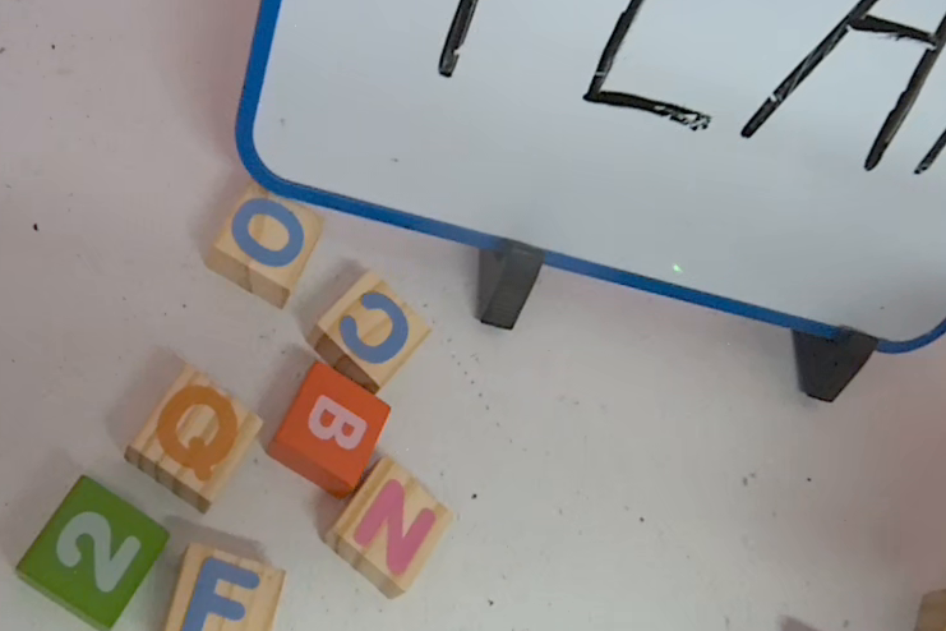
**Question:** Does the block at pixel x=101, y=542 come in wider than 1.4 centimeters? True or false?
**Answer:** true

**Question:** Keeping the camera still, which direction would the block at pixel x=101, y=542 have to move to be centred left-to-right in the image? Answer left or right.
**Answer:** right

